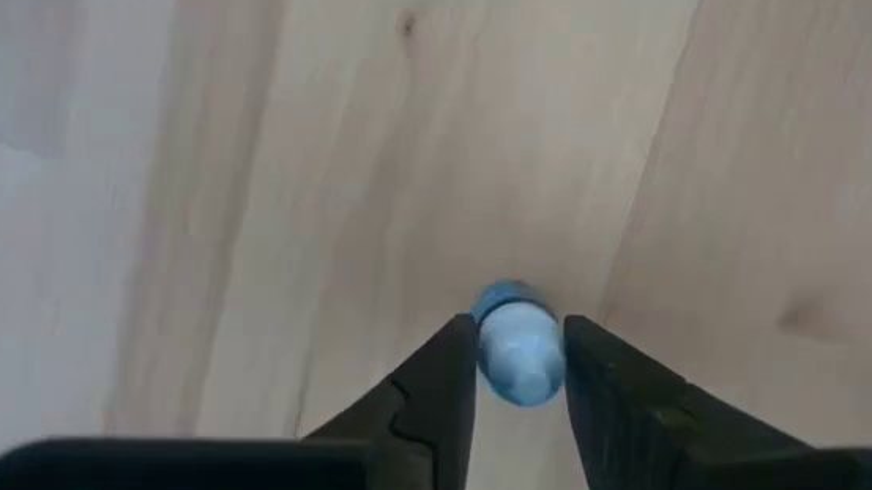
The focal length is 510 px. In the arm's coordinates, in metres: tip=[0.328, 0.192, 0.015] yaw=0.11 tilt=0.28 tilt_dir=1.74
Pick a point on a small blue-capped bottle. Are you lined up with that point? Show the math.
Small blue-capped bottle: pixel (516, 361)
Spot straight below the gripper: (520, 353)
Offset right in the picture ~ -0.003 m
Offset up in the picture ~ 0.002 m
Picture right, in the arm's axes = (cos(yaw), sin(yaw)) = (cos(0.11), sin(0.11)) = (0.994, 0.110)
Picture up, in the arm's axes = (-sin(yaw), cos(yaw)) = (-0.110, 0.994)
Move = offset right * picture right + offset up * picture up = -0.003 * (0.994, 0.110) + 0.002 * (-0.110, 0.994) = (-0.003, 0.002) m
Goal = tip + move = (0.328, 0.192) + (-0.003, 0.002) = (0.325, 0.194) m
Distance to move = sqrt((-0.003)**2 + 0.002**2) = 0.004 m
Lined up (within 0.02 m)? 0.004 < 0.02, so yes
